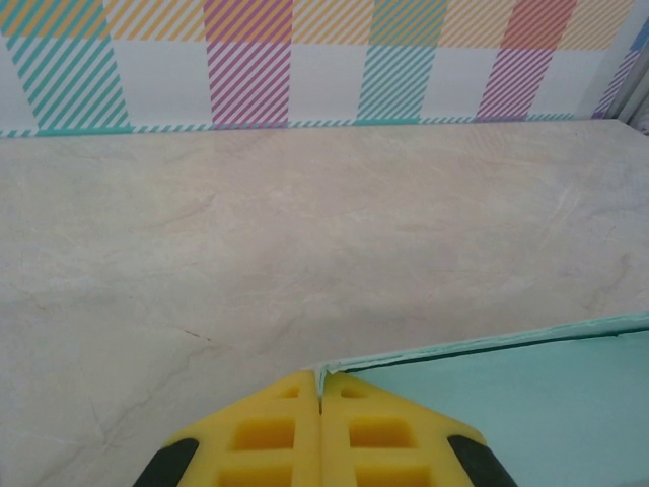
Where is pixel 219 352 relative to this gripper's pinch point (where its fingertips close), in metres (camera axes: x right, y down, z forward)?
(-0.057, 0.026, 0.134)

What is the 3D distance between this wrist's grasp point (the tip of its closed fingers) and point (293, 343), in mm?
146

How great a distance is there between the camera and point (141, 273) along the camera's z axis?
0.26 metres

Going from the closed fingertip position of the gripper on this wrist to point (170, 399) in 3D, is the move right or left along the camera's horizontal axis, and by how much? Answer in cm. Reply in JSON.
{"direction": "left", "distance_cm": 7.7}

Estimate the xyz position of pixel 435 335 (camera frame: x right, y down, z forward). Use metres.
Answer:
(0.073, 0.057, 0.250)

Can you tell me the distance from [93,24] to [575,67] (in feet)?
1.92

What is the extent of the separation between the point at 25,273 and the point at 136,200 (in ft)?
0.31

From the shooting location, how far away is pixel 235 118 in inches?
17.92

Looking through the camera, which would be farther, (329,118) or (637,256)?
(329,118)

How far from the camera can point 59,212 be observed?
0.989ft

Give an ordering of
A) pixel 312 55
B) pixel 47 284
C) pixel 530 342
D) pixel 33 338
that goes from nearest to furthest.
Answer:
pixel 530 342 < pixel 33 338 < pixel 47 284 < pixel 312 55

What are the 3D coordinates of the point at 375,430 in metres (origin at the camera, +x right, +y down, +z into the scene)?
(0.010, 0.034, 0.072)

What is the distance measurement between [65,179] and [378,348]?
11.48 inches

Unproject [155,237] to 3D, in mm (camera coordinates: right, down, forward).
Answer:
(-119, -5, 291)

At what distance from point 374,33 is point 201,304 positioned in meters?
0.35

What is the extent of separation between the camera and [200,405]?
203mm

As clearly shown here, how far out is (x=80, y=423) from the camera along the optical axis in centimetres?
19.0

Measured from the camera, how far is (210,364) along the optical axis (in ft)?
0.72

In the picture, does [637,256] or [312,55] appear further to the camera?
[312,55]

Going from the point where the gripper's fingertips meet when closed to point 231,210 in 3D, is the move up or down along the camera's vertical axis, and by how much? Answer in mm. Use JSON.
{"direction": "up", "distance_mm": 63}

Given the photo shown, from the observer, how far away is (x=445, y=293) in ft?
0.91

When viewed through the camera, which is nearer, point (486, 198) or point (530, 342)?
point (530, 342)

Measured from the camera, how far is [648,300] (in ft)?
0.96

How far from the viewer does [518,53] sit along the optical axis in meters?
0.50

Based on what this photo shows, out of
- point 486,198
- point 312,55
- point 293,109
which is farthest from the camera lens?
point 293,109

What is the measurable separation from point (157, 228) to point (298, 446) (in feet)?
0.88

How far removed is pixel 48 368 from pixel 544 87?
630mm
